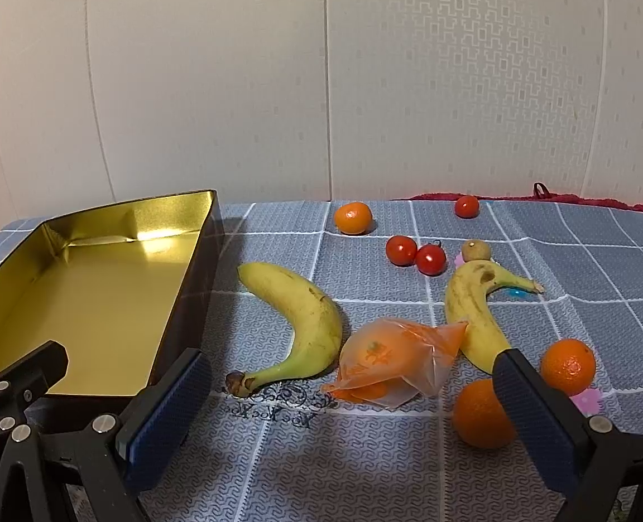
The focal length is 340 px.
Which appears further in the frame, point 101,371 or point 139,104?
point 139,104

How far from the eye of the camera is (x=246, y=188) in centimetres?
49.4

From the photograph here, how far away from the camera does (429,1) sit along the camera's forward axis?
317 millimetres

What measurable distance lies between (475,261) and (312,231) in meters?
0.18

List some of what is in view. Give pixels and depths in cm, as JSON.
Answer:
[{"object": "bag", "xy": [393, 355], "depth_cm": 17.6}, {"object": "tin", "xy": [79, 288], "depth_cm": 31.4}, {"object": "table", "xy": [638, 283], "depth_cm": 25.5}, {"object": "banana", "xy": [302, 322], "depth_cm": 23.2}]

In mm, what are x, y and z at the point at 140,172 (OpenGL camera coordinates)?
(-303, 142, -499)

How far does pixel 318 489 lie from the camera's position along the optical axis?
0.15 metres

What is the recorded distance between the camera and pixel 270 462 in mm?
170

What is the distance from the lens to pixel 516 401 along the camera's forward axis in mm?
82

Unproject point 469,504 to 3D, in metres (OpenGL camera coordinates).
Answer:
(0.075, -0.132, -0.136)

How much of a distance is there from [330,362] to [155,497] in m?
0.14

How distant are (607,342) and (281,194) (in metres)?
0.45

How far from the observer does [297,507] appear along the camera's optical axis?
0.15 metres

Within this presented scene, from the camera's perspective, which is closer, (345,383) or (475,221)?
(345,383)

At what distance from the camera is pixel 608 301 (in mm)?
242

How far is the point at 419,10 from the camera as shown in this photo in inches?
12.84

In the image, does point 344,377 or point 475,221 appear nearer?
point 344,377

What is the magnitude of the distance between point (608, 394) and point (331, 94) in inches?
17.27
